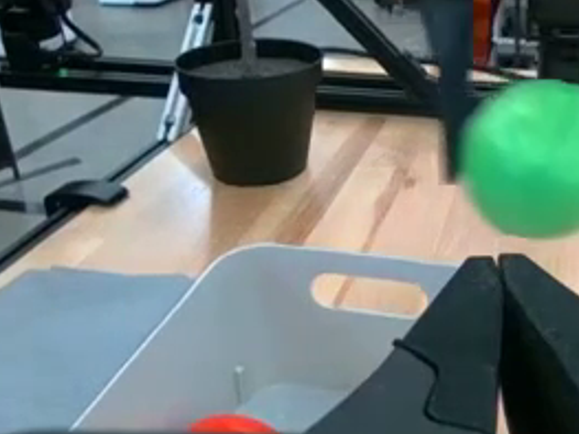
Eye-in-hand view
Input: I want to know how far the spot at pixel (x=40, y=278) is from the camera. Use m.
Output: Approx. 0.496 meters
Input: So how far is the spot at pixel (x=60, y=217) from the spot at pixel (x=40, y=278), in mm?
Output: Approx. 115 millimeters
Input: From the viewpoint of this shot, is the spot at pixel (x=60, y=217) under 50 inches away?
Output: Yes
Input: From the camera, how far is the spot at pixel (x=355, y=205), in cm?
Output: Approx. 57.5 centimeters
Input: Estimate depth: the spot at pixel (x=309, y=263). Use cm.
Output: Approx. 36.3 centimeters
